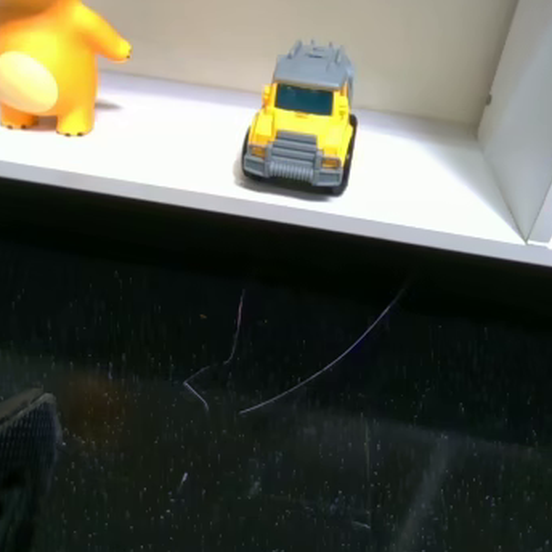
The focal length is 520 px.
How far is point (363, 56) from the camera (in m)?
0.426
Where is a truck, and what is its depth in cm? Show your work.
Location: (304, 117)
Opposite edges: (261, 105), (355, 126)
Apparent size = √((355 − 261)² + (126 − 105)²) = 96 px
True size ≈ 5.4 cm
Distance from the camera = focal length × true size ÷ apparent size = 520 × 5.4 ÷ 96 = 29.2 cm
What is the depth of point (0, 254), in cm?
38.5
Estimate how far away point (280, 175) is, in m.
0.290
